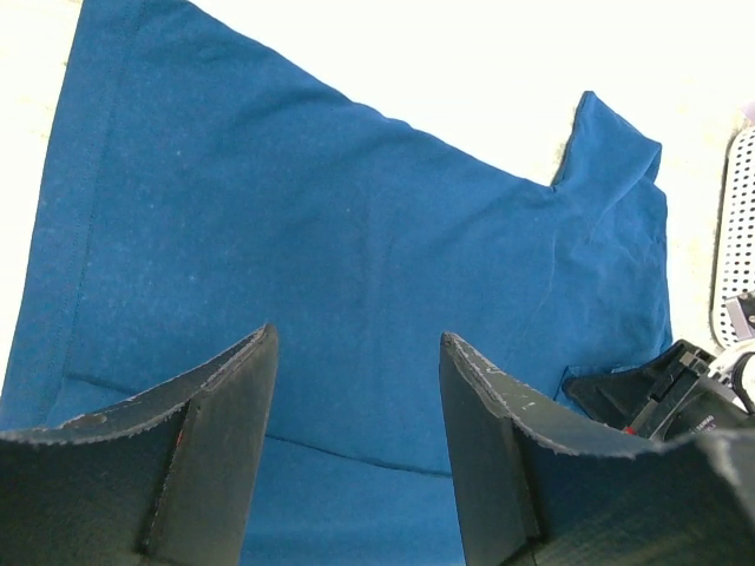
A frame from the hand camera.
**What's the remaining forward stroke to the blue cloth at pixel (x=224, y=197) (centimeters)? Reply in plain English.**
Along the tool axis, the blue cloth at pixel (x=224, y=197) sits beyond the tool tip by 14.1 centimeters.

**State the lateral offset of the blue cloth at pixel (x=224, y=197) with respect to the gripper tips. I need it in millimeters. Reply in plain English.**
The lateral offset of the blue cloth at pixel (x=224, y=197) from the gripper fingertips is 89 millimeters left.

